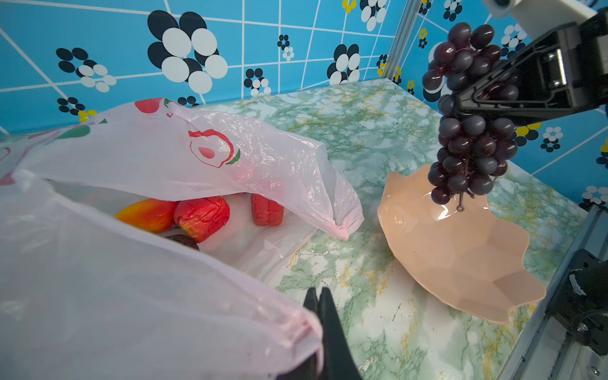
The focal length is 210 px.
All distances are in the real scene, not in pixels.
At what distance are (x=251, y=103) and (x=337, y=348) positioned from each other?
0.613 meters

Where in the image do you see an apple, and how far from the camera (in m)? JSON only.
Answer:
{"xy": [202, 217], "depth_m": 0.277}

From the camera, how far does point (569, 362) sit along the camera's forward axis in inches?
11.65

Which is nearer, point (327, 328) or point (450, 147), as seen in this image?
point (327, 328)

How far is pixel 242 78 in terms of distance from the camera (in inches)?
23.83

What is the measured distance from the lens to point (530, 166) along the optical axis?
0.624 metres

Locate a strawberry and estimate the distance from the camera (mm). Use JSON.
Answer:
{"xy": [266, 209], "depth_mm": 330}

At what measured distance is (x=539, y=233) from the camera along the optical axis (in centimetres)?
44.6

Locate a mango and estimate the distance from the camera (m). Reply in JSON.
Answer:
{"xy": [148, 213], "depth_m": 0.282}

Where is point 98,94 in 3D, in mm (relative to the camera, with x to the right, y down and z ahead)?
(-474, -164, 460)

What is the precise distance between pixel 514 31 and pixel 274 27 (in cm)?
65.1

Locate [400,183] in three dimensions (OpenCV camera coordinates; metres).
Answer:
(0.158, 0.013, 0.403)

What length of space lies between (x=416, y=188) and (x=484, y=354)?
243 mm

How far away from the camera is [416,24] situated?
774 millimetres

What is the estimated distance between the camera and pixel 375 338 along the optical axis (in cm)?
27.9

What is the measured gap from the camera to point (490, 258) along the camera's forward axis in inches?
13.96

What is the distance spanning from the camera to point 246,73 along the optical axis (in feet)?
1.983

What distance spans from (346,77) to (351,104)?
18.8cm

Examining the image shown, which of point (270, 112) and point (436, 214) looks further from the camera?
point (270, 112)
